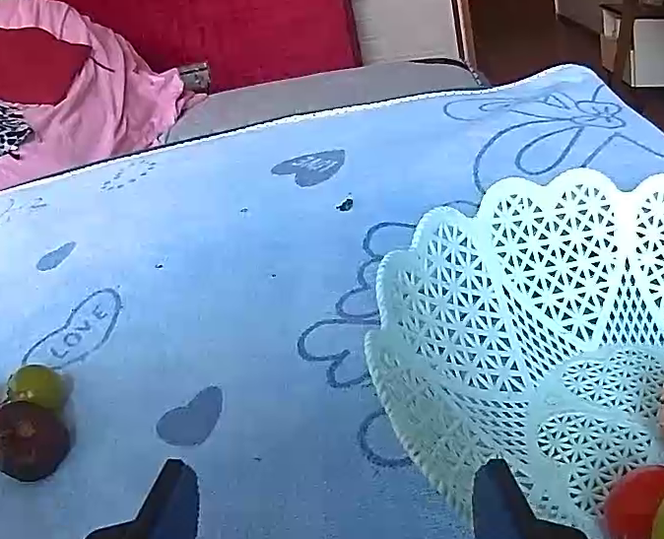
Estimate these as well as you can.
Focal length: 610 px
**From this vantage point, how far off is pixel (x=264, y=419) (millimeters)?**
253 millimetres.

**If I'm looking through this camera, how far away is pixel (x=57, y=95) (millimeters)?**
1670 millimetres.

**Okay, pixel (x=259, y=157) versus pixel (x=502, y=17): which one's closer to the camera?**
Pixel (x=259, y=157).

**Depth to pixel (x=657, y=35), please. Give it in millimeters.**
2353 millimetres.

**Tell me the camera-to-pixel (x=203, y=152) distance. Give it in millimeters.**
590 millimetres.

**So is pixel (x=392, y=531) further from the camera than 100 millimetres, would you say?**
Yes.

